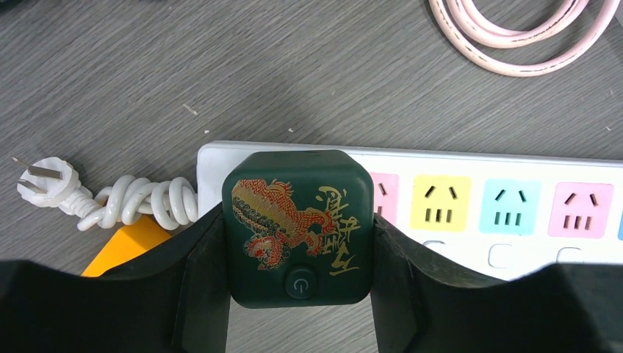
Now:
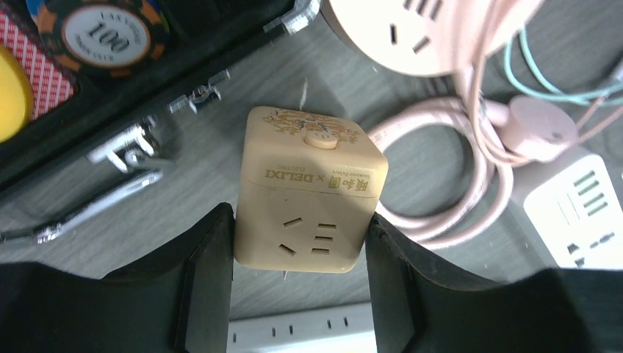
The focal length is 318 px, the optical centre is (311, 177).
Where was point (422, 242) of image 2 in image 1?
[524, 67]
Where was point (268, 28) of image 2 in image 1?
out of view
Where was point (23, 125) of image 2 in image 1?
out of view
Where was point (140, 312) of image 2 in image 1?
on the gripper
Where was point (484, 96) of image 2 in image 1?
out of view
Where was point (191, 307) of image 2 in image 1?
on the gripper
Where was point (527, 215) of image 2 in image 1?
out of view
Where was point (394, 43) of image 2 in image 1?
out of view
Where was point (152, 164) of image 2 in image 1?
out of view
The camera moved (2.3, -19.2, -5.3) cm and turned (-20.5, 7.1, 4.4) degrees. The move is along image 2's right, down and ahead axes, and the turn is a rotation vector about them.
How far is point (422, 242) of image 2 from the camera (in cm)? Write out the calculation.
Same point in image 1: (524, 67)
Lens distortion: small
With the camera's turn undone = (524, 67) rotated by (20.5, -7.1, -4.4) degrees = (496, -88)
Shift in y = -88 - 242 = -330 px
Pixels from centre = -88 - 177 = -265 px
Depth = (focal length × move down - pixels from centre × move ahead) / shift = (318 × (-19.2) - (-265) × (-5.3)) / (-330) = (-6105.6 - 1404.5) / (-330) = -7510.1 / (-330) = 22.8 cm
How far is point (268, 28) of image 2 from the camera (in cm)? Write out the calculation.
Same point in image 1: out of view, so can't triangulate
Depth ≈ 11.5 cm
